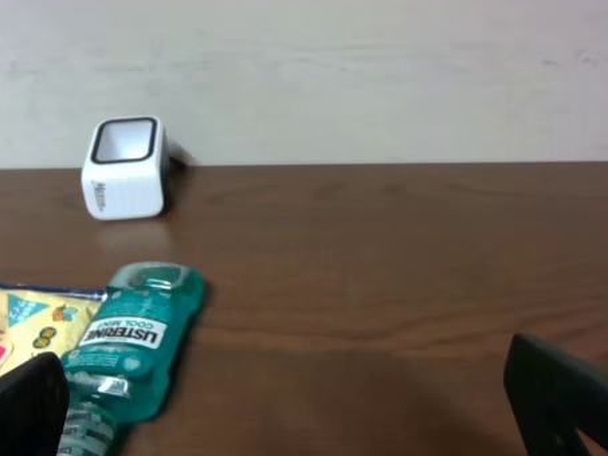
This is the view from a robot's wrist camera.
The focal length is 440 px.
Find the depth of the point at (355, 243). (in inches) 17.4
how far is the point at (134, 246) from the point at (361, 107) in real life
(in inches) 12.9
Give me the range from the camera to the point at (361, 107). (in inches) 22.2
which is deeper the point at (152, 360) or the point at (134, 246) point at (134, 246)
